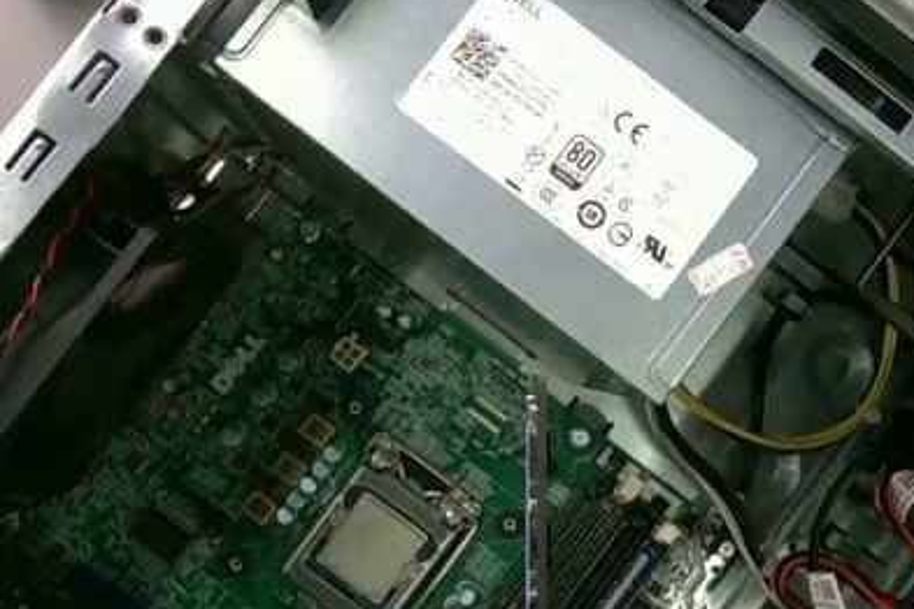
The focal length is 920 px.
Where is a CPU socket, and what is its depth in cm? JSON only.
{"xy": [382, 540], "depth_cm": 35.1}
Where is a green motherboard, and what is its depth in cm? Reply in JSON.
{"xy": [275, 559], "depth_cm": 35.3}
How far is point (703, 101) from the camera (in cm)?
22.1
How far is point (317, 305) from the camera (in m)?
0.358
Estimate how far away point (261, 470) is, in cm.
35.5
